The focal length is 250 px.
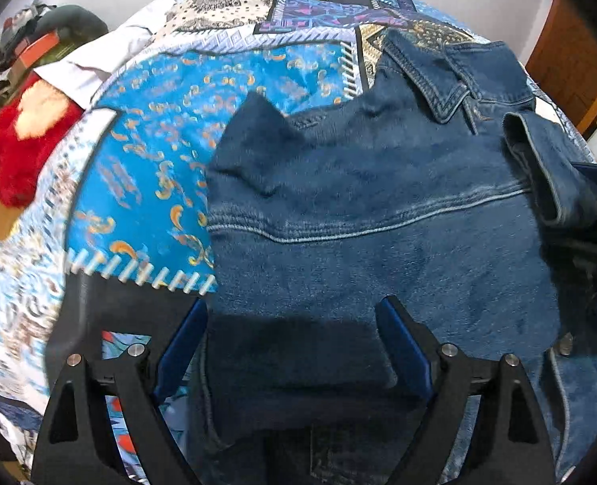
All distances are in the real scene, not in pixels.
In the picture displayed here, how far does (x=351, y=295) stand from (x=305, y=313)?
26 millimetres

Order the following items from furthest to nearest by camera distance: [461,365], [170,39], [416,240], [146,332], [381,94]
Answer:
[170,39]
[381,94]
[416,240]
[146,332]
[461,365]

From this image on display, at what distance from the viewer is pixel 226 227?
0.133 m

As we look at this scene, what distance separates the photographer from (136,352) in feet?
0.218

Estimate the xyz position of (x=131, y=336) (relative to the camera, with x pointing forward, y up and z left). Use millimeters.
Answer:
(103, -52, 89)

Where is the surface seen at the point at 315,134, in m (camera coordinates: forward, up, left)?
(0.184, 0.087, -0.014)

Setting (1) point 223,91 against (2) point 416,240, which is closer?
(2) point 416,240

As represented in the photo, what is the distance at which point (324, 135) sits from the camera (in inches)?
7.18

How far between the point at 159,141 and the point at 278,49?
172mm

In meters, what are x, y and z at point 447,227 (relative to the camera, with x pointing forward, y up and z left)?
(0.130, 0.009, -0.091)

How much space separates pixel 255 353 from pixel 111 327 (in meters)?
0.080

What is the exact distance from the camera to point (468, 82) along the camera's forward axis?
0.165 metres

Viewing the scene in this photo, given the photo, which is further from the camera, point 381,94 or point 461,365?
point 381,94

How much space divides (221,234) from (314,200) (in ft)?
0.202

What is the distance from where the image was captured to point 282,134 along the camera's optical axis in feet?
0.522

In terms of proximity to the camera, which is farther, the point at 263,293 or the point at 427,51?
the point at 427,51

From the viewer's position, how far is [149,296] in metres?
0.118

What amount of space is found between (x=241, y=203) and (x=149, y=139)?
0.320 ft

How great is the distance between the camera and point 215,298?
123mm

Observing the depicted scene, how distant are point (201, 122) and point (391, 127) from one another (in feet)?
0.535

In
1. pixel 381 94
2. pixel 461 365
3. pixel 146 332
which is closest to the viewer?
pixel 461 365

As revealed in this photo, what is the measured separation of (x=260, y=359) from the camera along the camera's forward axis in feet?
0.385

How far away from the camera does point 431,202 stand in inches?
5.53
